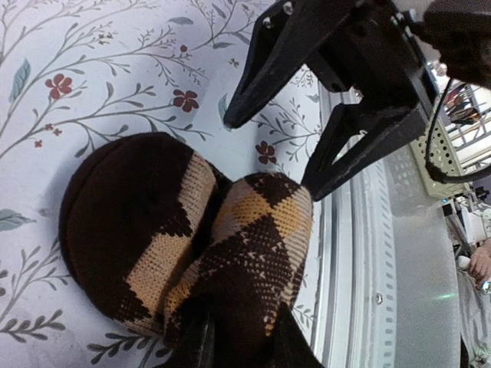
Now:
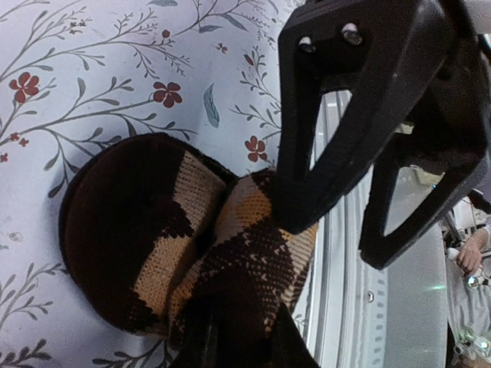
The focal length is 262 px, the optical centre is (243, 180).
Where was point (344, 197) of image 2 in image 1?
[351, 202]
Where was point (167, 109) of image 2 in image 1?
[186, 113]
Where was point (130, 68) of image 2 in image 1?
[153, 76]
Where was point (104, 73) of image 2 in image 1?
[130, 80]
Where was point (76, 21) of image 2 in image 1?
[104, 34]
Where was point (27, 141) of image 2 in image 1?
[60, 131]
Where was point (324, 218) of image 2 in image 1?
[332, 220]
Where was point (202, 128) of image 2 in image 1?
[217, 131]
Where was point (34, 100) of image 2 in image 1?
[68, 97]
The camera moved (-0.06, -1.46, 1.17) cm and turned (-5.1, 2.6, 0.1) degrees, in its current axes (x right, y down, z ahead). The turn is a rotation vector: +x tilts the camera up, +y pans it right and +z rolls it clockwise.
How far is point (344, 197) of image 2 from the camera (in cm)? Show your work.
Same point in image 1: (351, 202)
Lens distortion: too large to triangulate
Estimated depth ≈ 21.4 cm
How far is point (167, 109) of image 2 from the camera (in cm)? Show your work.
Same point in image 1: (186, 113)
Lens distortion: small
Without the rotation = (186, 113) rotated by (5.1, -2.6, -0.1) degrees = (172, 87)
Shift in y = 87 − 109 = -22 px
Pixels from centre = 87 − 180 = -93 px
Depth = (focal length × move down − pixels from centre × move ahead) / shift = (262 × (-1.46) − (-93) × 1.17) / (-22) = (-382.52 − (-108.81)) / (-22) = -273.71 / (-22) = 12.4 cm
